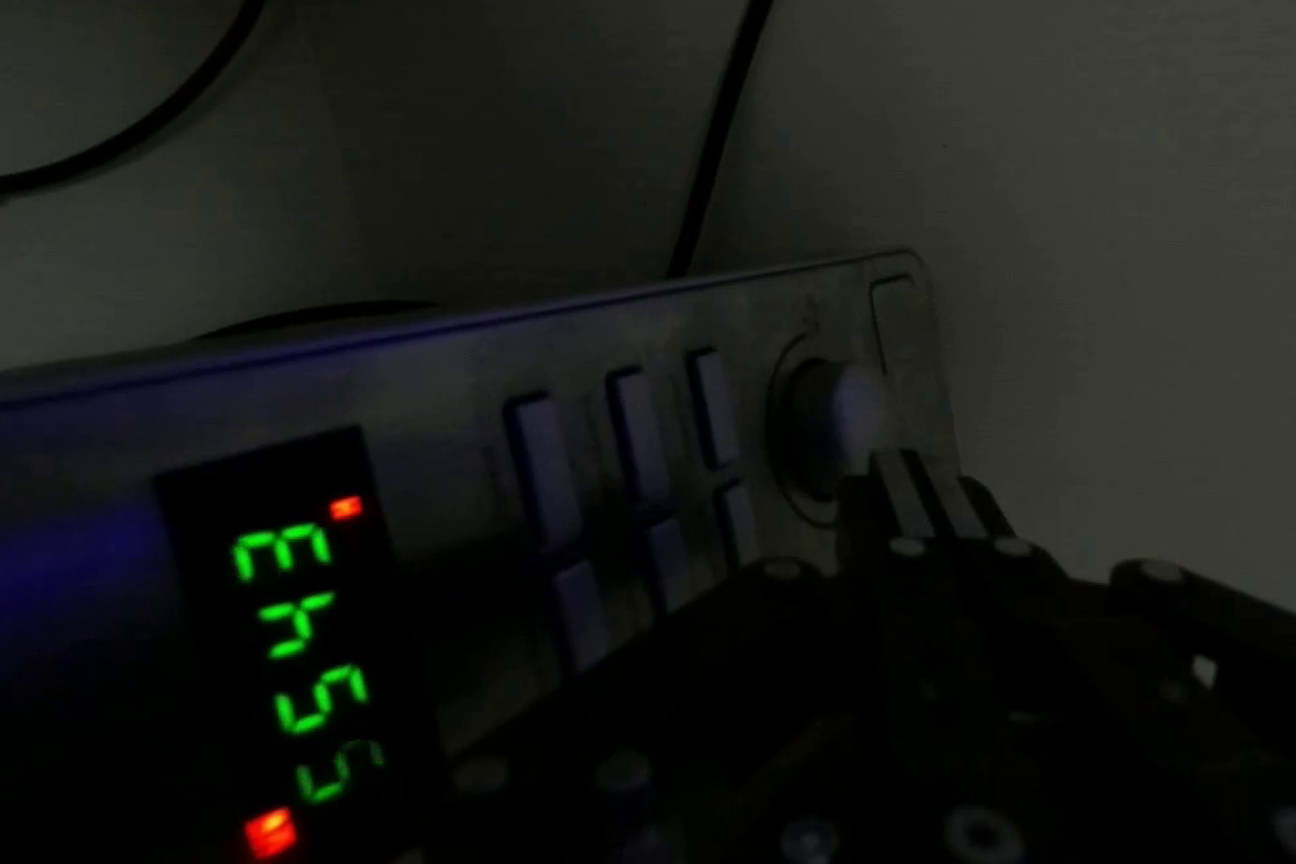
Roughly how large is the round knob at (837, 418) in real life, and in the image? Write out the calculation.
Real span ≈ 3.2 cm
Endpoints: (826, 499), (845, 364)
Span in the image = √((845 - 826)² + (499 - 364)²) = 136 px
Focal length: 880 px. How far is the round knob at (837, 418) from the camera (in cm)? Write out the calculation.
Distance = focal length · real span / span in the image = 880 · 3.2 / 136 = 20.7 cm
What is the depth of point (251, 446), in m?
0.106
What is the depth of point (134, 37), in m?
0.380
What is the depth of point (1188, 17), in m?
0.224
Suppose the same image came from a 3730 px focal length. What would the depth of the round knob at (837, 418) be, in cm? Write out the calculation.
Distance = focal length · real span / span in the image = 3730 · 3.2 / 136 = 87.8 cm
